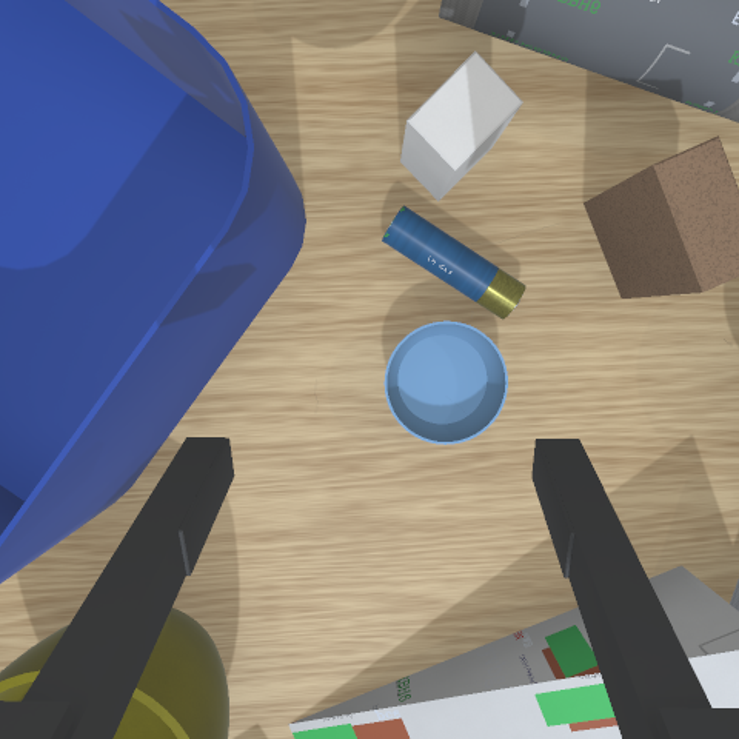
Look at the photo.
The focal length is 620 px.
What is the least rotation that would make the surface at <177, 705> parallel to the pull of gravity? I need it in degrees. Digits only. 0
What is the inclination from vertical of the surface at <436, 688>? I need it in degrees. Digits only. 0
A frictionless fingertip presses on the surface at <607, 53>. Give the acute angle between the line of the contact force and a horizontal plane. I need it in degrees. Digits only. 12
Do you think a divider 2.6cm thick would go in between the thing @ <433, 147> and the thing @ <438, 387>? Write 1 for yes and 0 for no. 1
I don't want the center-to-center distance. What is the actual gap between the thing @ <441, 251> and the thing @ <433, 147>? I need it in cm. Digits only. 1.1
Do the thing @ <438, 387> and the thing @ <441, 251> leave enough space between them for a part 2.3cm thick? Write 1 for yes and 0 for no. 0
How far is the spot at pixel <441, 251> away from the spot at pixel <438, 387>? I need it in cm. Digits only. 6.1
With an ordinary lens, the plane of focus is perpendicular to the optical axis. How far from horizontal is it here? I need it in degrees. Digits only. 5
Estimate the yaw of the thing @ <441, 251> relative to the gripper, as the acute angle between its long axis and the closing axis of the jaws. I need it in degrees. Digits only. 33
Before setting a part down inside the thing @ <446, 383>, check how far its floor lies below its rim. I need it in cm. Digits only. 1.6
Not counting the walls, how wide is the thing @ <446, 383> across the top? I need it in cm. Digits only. 5.2
